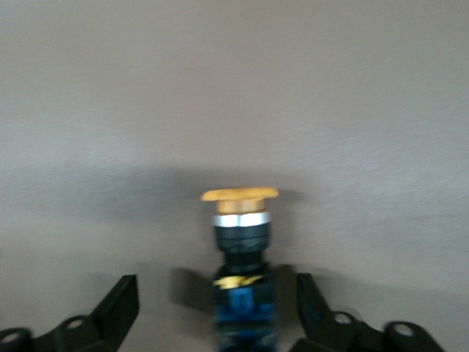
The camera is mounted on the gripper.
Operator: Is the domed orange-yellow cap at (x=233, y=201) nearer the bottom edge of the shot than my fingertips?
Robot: no
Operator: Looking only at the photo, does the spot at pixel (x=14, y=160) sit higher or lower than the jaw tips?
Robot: higher
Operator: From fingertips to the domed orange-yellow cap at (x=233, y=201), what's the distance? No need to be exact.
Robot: 6 centimeters
